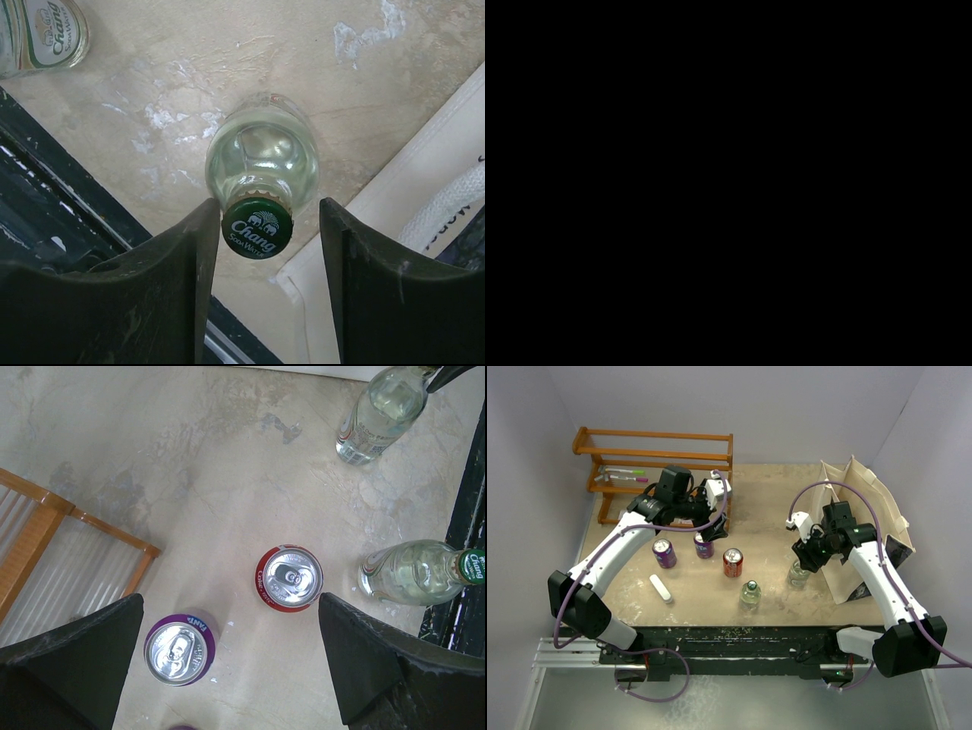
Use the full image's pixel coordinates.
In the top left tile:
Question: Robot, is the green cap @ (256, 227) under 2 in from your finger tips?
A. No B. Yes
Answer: B

